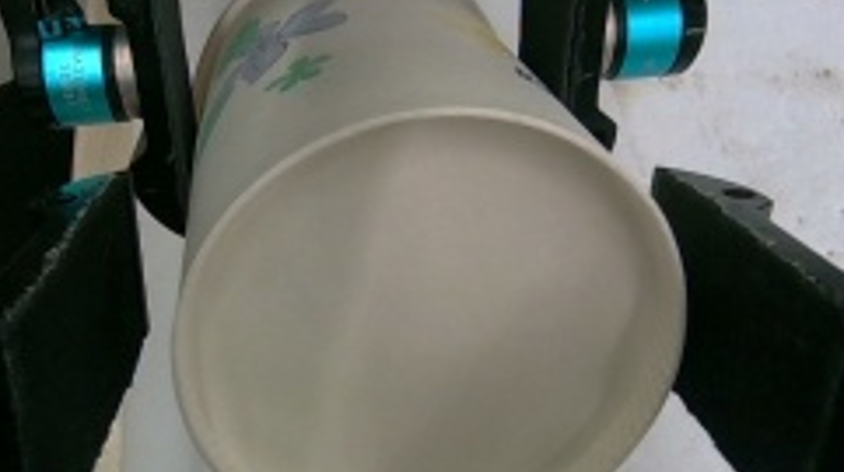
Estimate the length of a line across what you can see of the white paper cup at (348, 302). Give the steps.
Actual size ~ 4.7 cm
Edges: (196, 438), (562, 112)
Apparent size = sqrt((562 - 196)**2 + (438 - 112)**2) = 490 px
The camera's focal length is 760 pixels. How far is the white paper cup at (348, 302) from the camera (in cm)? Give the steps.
Depth = focal length * actual size / apparent size = 760 * 4.7 / 490 = 7.3 cm
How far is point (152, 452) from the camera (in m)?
0.17
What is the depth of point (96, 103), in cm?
11.5
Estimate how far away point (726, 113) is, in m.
0.22
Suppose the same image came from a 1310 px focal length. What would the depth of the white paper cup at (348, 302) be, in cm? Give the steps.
Depth = focal length * actual size / apparent size = 1310 * 4.7 / 490 = 12.6 cm
